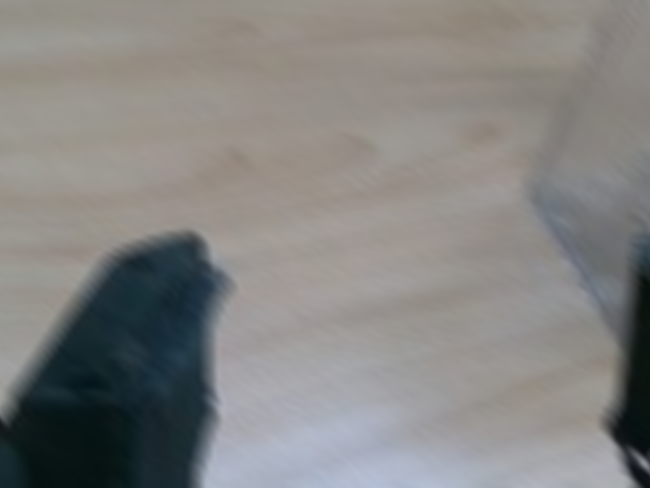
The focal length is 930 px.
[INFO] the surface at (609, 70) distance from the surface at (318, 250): 9.3 centimeters.
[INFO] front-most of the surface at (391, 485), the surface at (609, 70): The surface at (391, 485).
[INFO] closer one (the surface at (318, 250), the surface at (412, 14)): The surface at (318, 250).
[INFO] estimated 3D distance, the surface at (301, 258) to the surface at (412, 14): 13.8 centimeters.
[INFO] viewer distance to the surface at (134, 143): 27.6 centimeters.
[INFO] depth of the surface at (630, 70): 24.3 centimeters.
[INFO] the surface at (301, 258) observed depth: 25.9 centimeters.
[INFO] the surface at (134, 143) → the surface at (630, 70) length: 14.1 centimeters.
